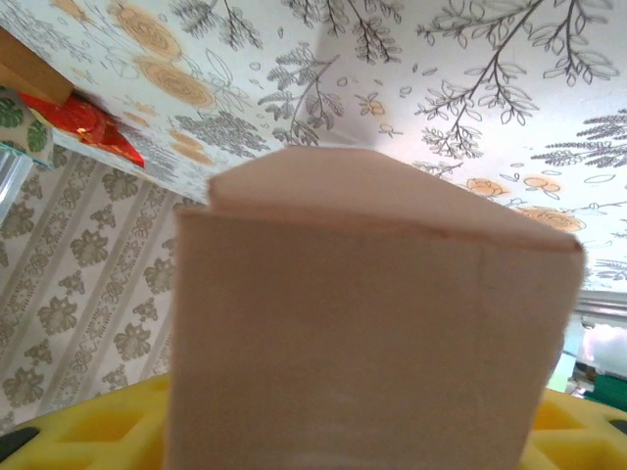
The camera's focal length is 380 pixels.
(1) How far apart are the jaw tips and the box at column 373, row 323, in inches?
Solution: ~2.1 in
